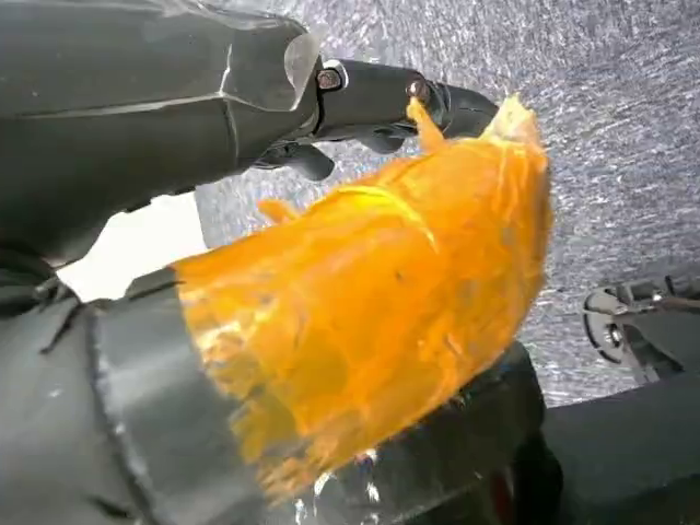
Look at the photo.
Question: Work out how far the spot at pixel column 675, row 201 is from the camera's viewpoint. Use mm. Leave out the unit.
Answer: 452

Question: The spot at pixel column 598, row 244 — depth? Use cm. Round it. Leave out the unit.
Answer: 51

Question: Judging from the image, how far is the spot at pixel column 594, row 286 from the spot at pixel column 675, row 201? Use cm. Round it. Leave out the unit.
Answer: 12

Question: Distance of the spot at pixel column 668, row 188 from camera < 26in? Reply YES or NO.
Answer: YES.

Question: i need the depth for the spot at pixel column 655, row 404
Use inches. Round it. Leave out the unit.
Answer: 6

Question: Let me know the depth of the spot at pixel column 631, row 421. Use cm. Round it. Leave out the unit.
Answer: 13

